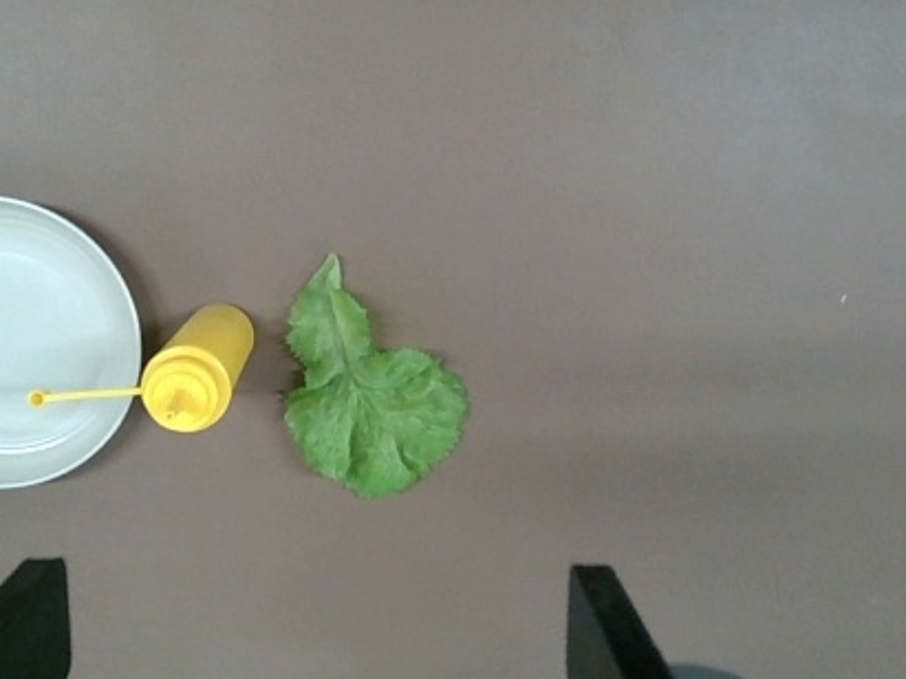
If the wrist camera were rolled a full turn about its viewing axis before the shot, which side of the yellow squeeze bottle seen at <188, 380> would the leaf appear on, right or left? right
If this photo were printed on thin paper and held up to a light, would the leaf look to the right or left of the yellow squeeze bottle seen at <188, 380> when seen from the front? right
